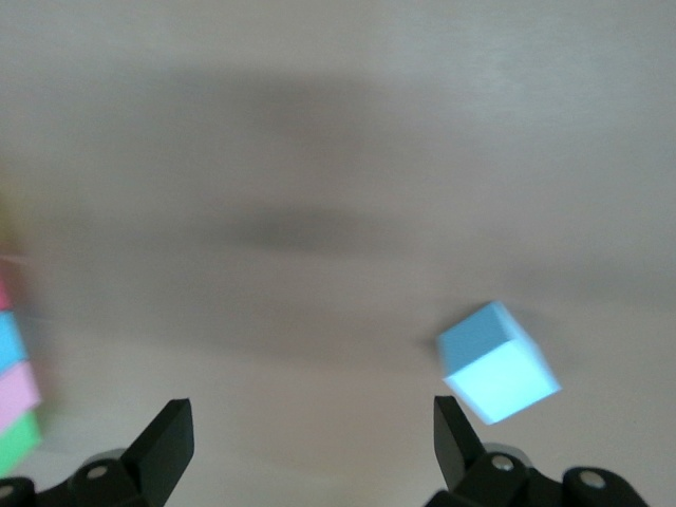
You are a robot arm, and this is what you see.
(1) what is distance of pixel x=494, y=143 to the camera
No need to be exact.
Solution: 30 cm.
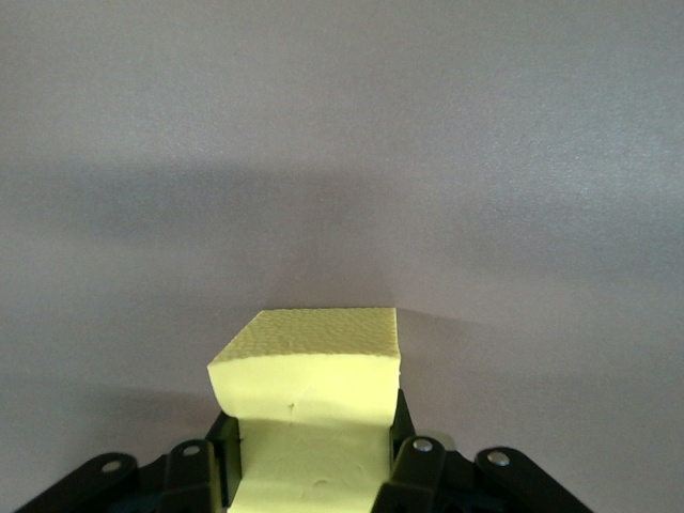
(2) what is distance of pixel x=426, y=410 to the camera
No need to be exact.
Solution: 19 cm.
